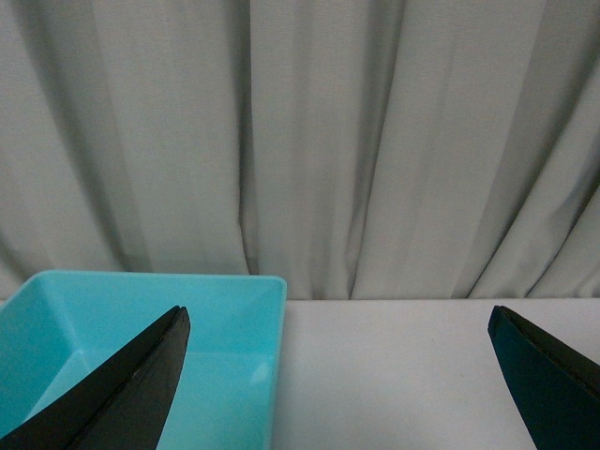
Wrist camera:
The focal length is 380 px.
<question>I want the one farther from the camera, the point at x=323, y=337 or the point at x=374, y=56.</question>
<answer>point at x=323, y=337</answer>
<question>Where along the depth axis is the point at x=49, y=187, counting from the camera, in centimetres? Number only.</question>
<answer>36.1</answer>
<question>So how far away from us is the point at x=367, y=359 in this picture, in centimetres? Number only.</question>
<answer>40.6</answer>
